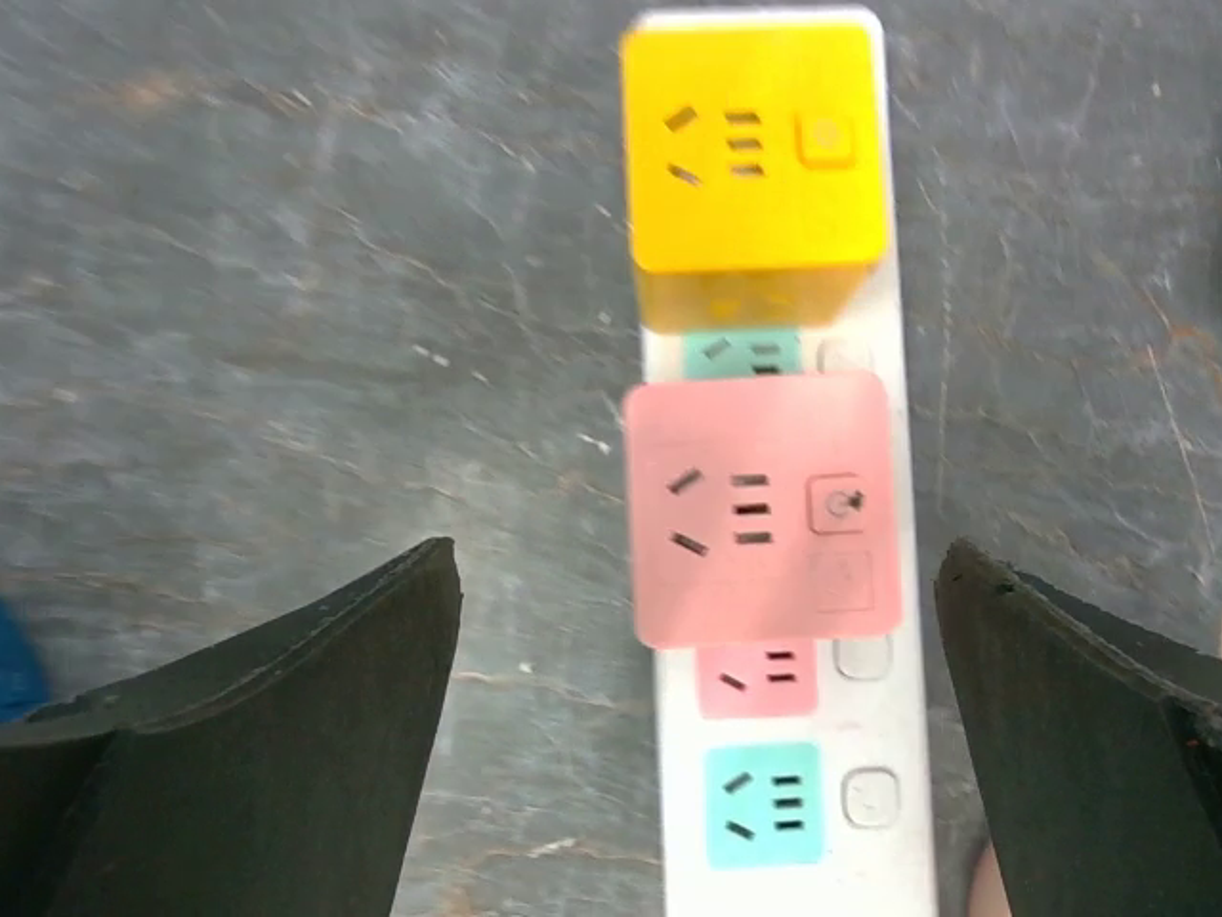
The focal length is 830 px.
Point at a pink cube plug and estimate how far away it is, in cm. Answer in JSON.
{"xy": [760, 507], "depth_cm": 18.2}
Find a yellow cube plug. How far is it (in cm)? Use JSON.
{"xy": [755, 144], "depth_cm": 18.9}
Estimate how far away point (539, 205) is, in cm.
27.6
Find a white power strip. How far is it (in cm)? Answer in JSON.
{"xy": [865, 784], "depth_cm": 23.5}
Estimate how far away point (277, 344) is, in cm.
26.9
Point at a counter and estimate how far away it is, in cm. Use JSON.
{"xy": [188, 287], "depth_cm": 27.0}
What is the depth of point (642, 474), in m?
0.183
